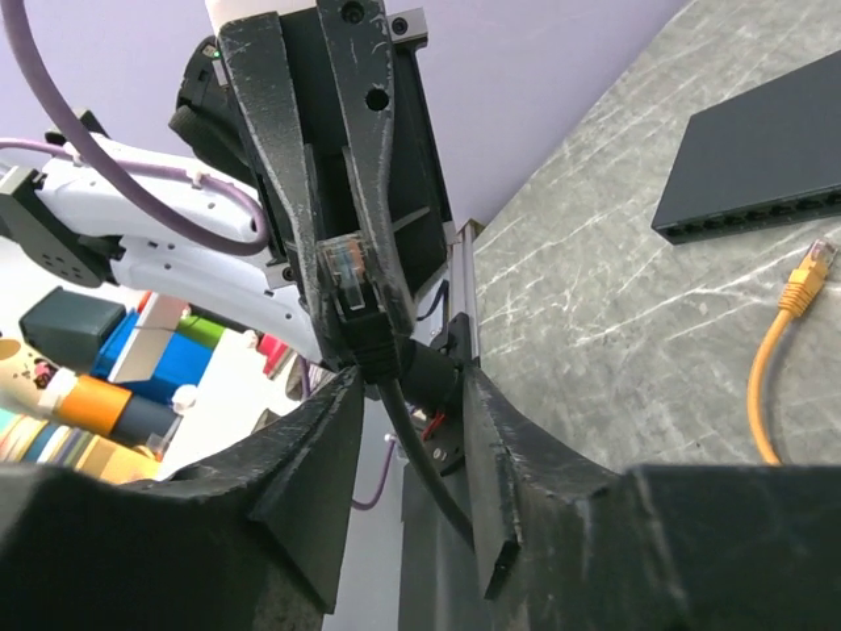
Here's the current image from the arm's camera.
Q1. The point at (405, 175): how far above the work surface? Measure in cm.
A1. 21.8 cm

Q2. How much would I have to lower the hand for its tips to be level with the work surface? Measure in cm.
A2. 19.7 cm

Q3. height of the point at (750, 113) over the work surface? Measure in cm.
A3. 2.6 cm

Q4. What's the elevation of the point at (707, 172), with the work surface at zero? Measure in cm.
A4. 2.6 cm

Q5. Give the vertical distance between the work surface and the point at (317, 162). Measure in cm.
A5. 24.7 cm

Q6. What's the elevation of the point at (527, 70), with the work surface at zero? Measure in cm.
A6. 7.3 cm

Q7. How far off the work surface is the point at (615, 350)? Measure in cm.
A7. 0.0 cm

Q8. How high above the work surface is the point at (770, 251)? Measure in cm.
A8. 0.0 cm

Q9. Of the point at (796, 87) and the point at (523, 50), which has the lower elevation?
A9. the point at (796, 87)

